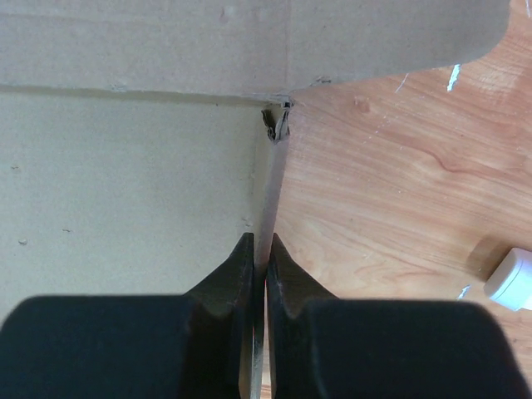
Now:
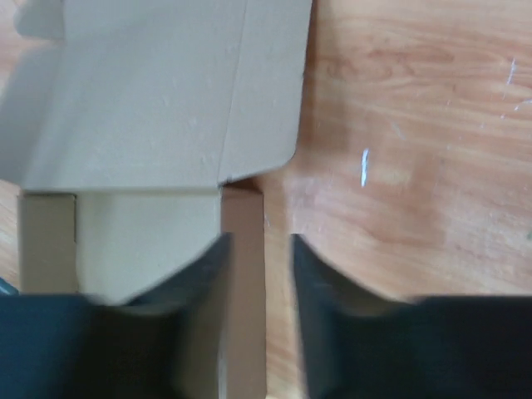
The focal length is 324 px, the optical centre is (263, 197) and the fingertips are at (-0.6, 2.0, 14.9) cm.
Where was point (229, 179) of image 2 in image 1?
[318, 83]
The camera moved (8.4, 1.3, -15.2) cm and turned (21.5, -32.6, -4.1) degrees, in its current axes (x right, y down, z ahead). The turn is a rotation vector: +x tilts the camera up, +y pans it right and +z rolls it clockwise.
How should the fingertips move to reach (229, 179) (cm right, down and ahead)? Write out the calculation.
Same point in image 1: (318, 83)
Lens distortion: small
Corrected for the turn = (318, 83) rotated by (-21.5, 32.6, 4.1) degrees = (552, 210)
Disparity in x = 552 - 229 = 323 px
Pixels from centre = 552 - 263 = 289 px
Depth = (focal length * move right - pixels from centre * move ahead) / disparity = (324 * 8.4 - 289 * (-15.2)) / 323 = (2721.6 - (-4392.8)) / 323 = 7114.4 / 323 = 22.0 cm
Right of the camera = (x - centre x) * depth / focal length = (229 - 263) * 22.0 / 324 = -2.3 cm
Down from the camera = (y - centre y) * depth / focal length = (179 - 197) * 22.0 / 324 = -1.2 cm
From the fingertips = (right, down, depth) - fingertips = (-2.3, -1.2, 22.0) - (-0.6, 2.0, 14.9) = (-1.7, -3.2, 7.1) cm
Is that point where the fingertips would close? no
